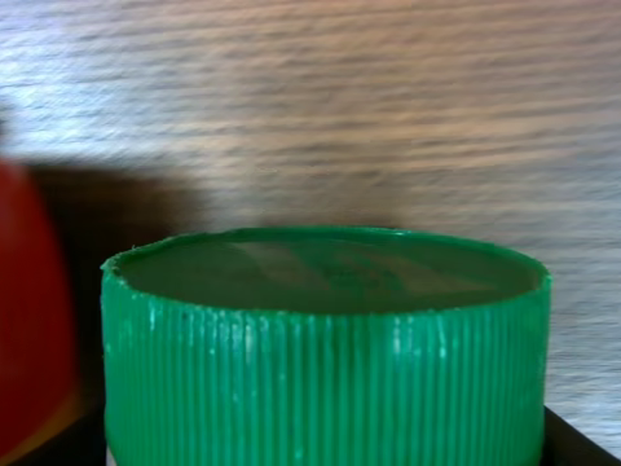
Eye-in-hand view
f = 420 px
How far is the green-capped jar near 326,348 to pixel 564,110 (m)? Approximately 0.083 meters.
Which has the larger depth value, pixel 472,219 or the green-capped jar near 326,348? Pixel 472,219 is farther.
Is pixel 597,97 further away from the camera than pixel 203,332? Yes.
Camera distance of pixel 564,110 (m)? About 0.092 meters.
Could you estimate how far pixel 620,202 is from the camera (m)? Maybe 0.095 meters.
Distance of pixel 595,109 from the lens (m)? Looks like 0.092 meters.
